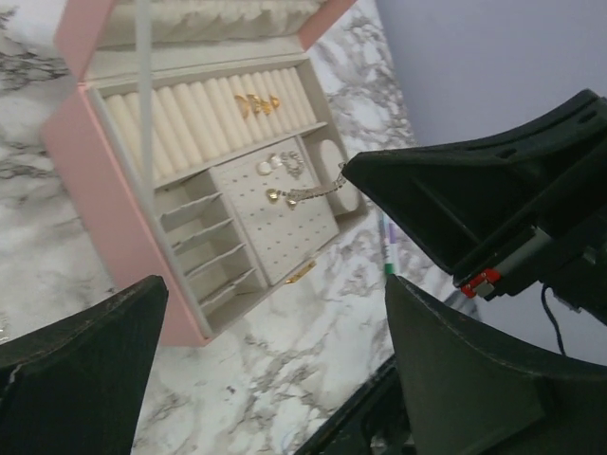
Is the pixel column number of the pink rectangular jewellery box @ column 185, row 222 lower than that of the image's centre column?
yes

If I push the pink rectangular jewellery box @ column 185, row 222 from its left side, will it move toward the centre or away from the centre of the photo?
toward the centre

